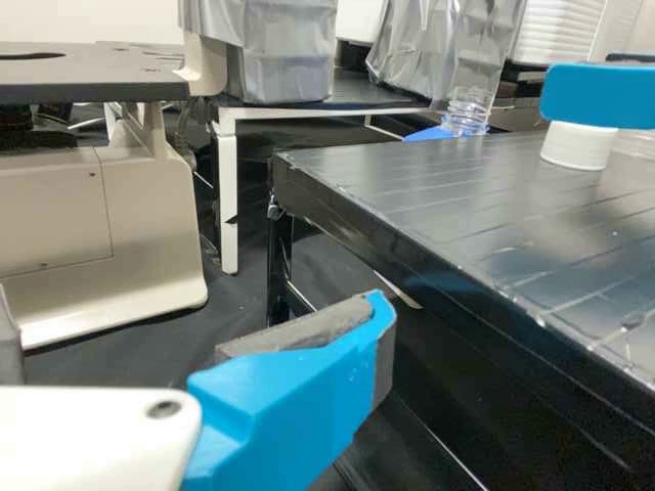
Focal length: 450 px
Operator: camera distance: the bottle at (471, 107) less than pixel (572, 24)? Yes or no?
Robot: yes
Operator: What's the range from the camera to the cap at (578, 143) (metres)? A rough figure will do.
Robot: Approximately 0.27 m.
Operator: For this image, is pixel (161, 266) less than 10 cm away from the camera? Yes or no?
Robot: no
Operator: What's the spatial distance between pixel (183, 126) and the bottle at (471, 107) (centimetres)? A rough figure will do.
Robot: About 23 cm apart.
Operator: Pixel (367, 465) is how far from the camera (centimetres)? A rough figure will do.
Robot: About 26 cm.
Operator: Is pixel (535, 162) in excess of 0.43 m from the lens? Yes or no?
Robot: no
